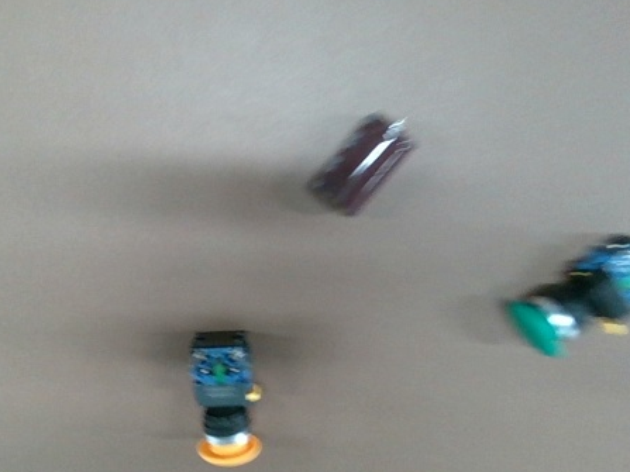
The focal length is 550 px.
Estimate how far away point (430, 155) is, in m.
0.31
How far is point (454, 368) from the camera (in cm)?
34.6
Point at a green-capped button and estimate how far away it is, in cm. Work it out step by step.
Pixel: (587, 295)
Edge pixels: (571, 261), (616, 331)
Size in the image = √((616 − 571)² + (331 − 261)²) = 83 px
Real size ≈ 4.6 cm
Depth = focal length × real size / size in the image = 550 × 4.6 / 83 = 30.5 cm
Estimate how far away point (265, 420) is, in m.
0.36
